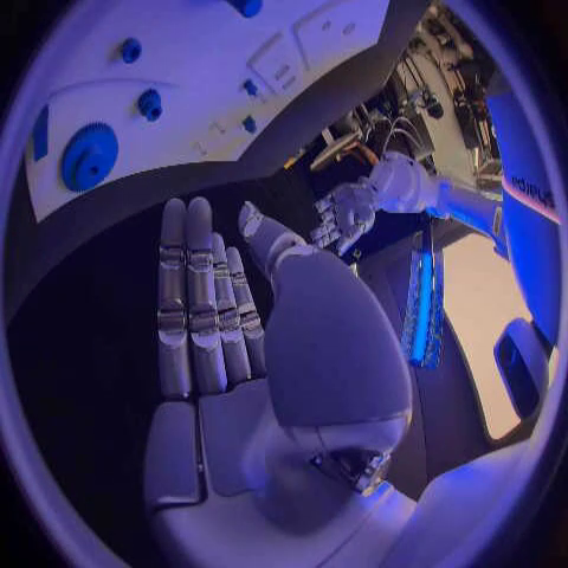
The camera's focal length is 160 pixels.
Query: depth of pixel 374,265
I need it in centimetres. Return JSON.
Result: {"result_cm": 229.1}
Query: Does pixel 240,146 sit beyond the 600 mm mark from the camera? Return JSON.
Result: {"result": false}
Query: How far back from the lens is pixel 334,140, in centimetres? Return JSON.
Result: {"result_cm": 129.2}
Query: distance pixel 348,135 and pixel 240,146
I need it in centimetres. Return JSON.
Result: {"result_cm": 142.9}
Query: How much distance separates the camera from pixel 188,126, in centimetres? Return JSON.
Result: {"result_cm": 14.7}
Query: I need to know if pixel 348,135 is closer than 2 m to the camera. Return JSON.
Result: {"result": true}
